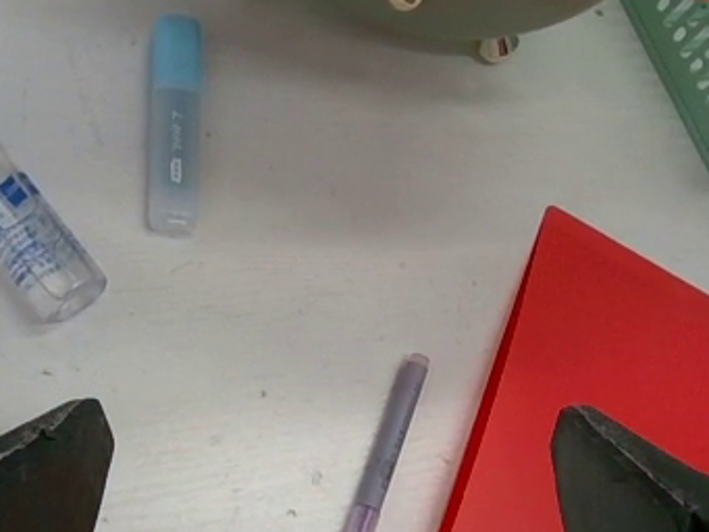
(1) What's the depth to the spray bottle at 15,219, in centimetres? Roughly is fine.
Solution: 35 centimeters.
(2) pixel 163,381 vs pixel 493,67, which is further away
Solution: Pixel 493,67.
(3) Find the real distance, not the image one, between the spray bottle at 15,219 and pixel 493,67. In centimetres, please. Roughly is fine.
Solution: 30 centimeters.
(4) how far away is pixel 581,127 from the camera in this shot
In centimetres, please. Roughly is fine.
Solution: 51 centimeters.
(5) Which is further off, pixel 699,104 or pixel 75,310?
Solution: Pixel 699,104.
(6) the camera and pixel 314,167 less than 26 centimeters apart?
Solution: Nope.
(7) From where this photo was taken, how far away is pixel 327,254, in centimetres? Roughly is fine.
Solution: 41 centimeters.
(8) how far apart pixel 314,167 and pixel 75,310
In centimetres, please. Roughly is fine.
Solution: 15 centimeters.
